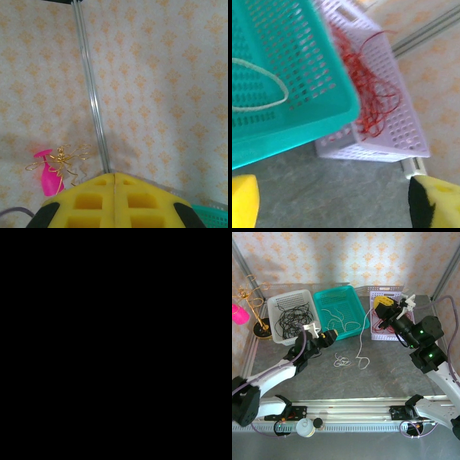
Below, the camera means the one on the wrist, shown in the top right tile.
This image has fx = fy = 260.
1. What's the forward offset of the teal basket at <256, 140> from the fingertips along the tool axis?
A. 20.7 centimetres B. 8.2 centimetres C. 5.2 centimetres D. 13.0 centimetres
B
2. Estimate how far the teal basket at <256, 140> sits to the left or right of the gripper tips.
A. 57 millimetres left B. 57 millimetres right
A
